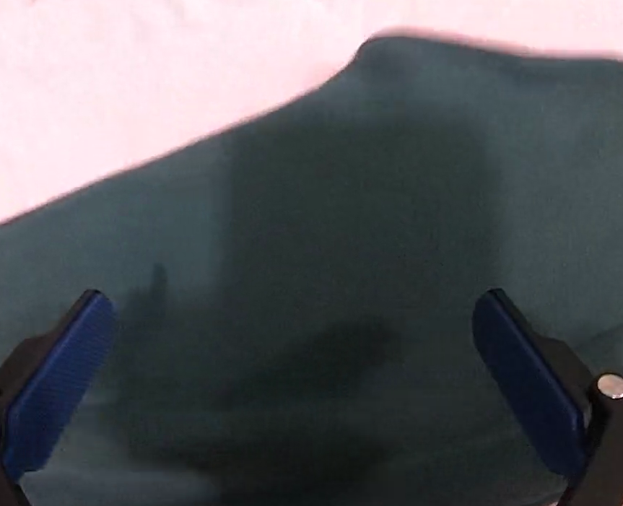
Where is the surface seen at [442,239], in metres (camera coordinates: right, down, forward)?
(0.044, -0.004, 0.146)

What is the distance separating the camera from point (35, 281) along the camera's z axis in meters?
0.151

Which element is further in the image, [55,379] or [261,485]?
[261,485]

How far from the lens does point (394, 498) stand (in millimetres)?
124

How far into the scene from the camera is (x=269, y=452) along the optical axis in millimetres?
131

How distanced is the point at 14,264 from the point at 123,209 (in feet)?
0.182

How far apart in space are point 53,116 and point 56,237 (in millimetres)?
77

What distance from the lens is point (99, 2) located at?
0.207 metres

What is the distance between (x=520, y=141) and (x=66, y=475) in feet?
0.685

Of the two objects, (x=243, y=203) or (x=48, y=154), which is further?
(x=48, y=154)

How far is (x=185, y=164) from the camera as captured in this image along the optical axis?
15.5cm

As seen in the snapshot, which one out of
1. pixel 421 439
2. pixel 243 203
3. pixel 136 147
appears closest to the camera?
pixel 421 439

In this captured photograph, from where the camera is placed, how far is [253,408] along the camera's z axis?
136 millimetres

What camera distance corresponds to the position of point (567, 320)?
0.440 ft

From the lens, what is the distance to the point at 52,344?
8.8 cm

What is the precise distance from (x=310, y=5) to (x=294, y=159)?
9.3cm

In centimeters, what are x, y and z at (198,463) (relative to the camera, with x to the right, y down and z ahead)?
(-3.5, 7.1, 13.2)

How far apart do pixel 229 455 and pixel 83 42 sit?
0.699 feet

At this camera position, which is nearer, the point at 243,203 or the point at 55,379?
the point at 55,379

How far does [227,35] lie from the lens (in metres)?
0.190

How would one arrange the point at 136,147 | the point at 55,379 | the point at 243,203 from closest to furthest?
the point at 55,379
the point at 243,203
the point at 136,147

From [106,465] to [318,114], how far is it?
149mm

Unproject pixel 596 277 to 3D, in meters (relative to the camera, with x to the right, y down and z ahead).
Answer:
(0.101, 0.013, 0.136)
